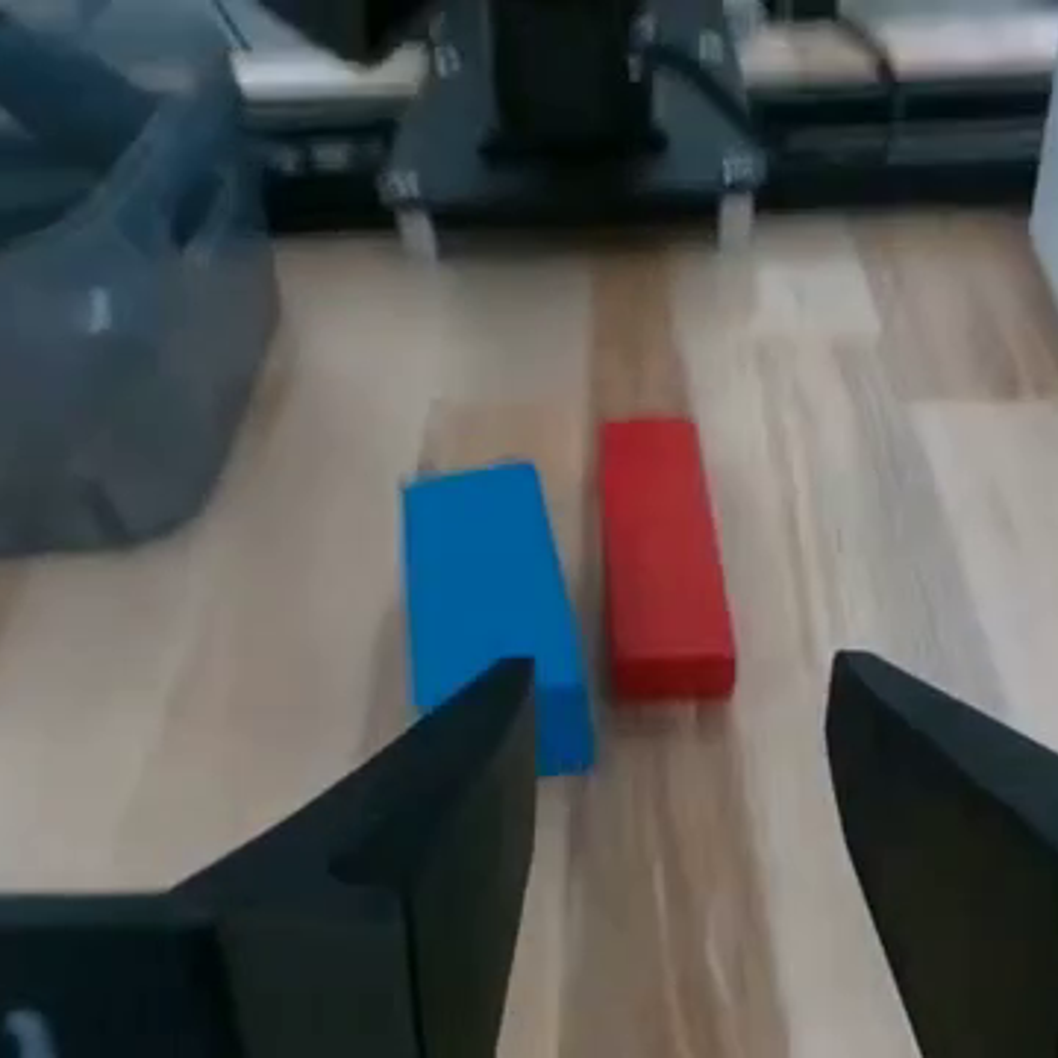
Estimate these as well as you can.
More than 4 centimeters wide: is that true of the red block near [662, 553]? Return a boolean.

false

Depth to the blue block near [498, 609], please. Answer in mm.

179 millimeters

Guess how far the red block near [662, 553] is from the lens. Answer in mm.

208 millimeters

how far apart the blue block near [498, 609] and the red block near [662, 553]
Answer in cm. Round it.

4 centimeters

